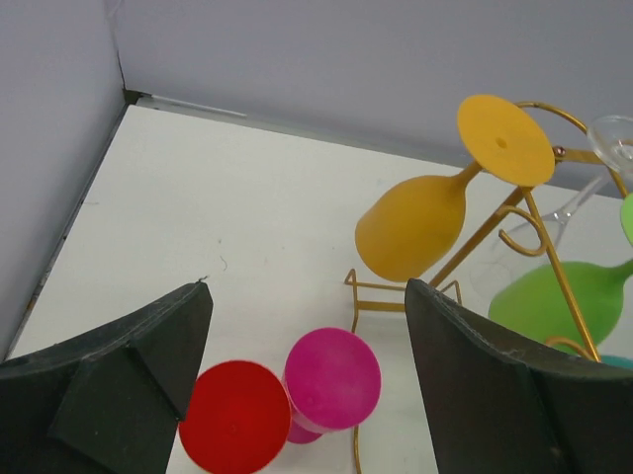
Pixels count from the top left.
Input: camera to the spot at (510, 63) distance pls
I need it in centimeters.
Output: 59.8 centimeters.
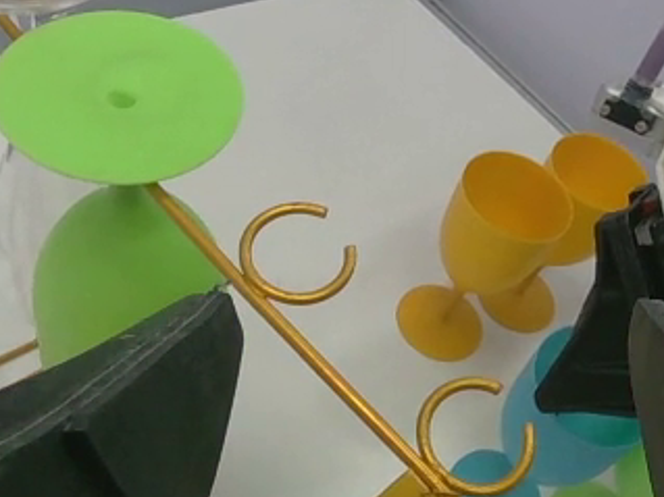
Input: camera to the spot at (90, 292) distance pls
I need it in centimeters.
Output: 32.2 centimeters.
